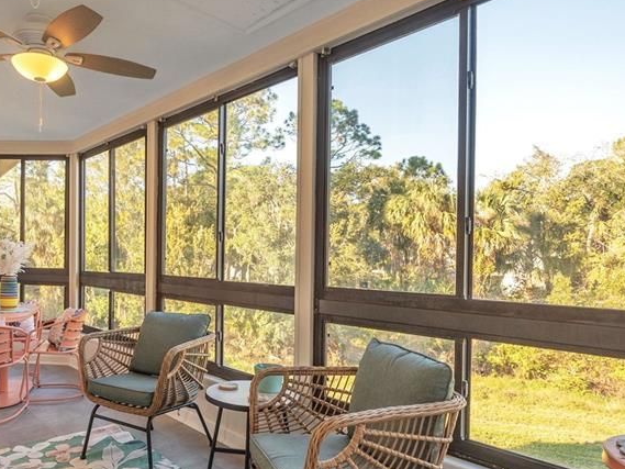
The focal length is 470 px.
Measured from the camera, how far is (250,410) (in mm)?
2141

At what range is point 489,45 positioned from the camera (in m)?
2.35

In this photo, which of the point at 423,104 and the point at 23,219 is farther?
the point at 23,219

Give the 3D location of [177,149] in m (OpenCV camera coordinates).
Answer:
(-1.19, -0.72, 3.96)

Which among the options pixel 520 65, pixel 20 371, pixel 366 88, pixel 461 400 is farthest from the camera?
pixel 20 371

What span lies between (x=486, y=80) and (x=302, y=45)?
110 cm

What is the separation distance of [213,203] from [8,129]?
2857 millimetres

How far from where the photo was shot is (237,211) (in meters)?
3.41

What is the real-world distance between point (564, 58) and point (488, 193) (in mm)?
571

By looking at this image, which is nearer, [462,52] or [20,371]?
[462,52]

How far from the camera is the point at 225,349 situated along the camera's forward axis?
3407 millimetres

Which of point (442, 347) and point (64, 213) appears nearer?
point (442, 347)

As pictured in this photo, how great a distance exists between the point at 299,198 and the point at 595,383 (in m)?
1.65

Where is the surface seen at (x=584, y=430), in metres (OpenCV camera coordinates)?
(1.01, 0.77, 2.02)

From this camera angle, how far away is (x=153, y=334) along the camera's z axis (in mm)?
2971

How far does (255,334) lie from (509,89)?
6.60ft

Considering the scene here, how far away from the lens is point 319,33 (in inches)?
112

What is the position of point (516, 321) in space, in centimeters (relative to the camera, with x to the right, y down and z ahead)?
(81, 37, 215)

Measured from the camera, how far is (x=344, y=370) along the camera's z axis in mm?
2302

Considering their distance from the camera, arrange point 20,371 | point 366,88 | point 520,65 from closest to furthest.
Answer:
point 520,65 → point 366,88 → point 20,371

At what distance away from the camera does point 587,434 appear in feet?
6.62

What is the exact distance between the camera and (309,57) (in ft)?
9.58

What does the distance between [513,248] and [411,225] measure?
1.55 ft
